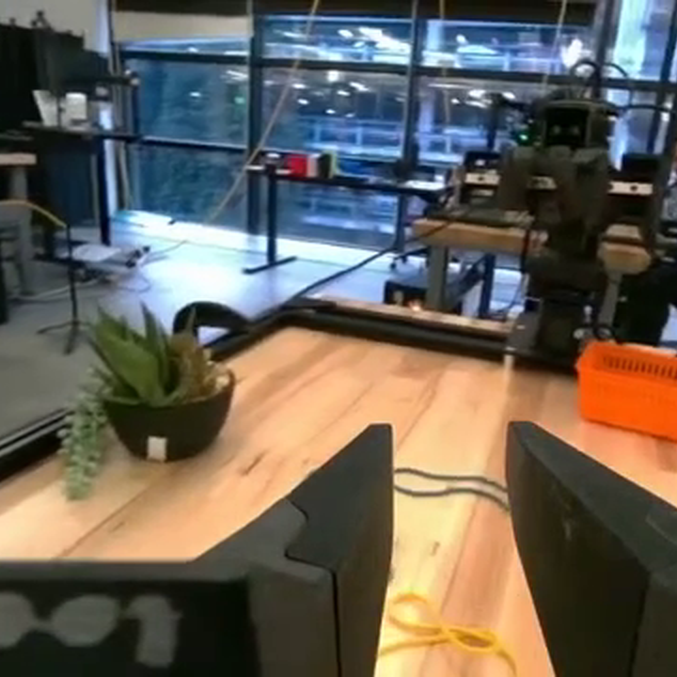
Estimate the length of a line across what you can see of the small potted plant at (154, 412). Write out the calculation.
Real span ≈ 10.5 cm
Endpoints: (82, 395), (220, 429)
Span in the image = √((220 - 82)² + (429 - 395)²) = 142 px
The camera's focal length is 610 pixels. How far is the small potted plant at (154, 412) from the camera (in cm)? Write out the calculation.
Depth = focal length × real span / span in the image = 610 × 10.5 / 142 = 45.1 cm
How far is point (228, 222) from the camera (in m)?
5.08
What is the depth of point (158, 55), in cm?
473.0
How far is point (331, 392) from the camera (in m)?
0.64
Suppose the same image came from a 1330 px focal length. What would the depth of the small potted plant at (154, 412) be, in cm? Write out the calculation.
Depth = focal length × real span / span in the image = 1330 × 10.5 / 142 = 98.3 cm
